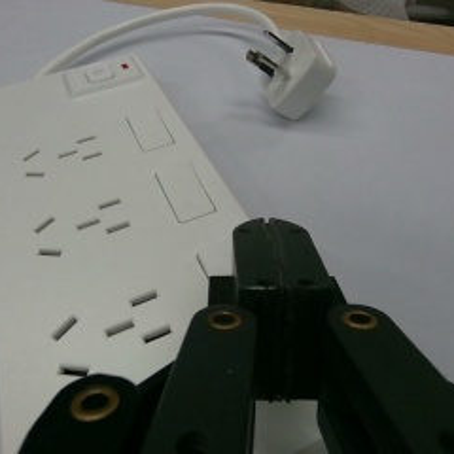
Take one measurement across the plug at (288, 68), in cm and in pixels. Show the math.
Actual size: about 3.5 cm
Edges: (265, 92), (317, 40)
Size in pixels = sqrt((317 - 265)^2 + (92 - 40)^2) = 74 px
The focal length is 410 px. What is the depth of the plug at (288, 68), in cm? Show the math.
Depth = focal length * actual size / size in pixels = 410 * 3.5 / 74 = 19.4 cm
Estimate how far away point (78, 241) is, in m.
0.136
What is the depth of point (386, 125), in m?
0.209
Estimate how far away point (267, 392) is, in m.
0.080
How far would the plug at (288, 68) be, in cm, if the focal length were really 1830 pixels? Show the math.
Depth = focal length * actual size / size in pixels = 1830 * 3.5 / 74 = 86.6 cm
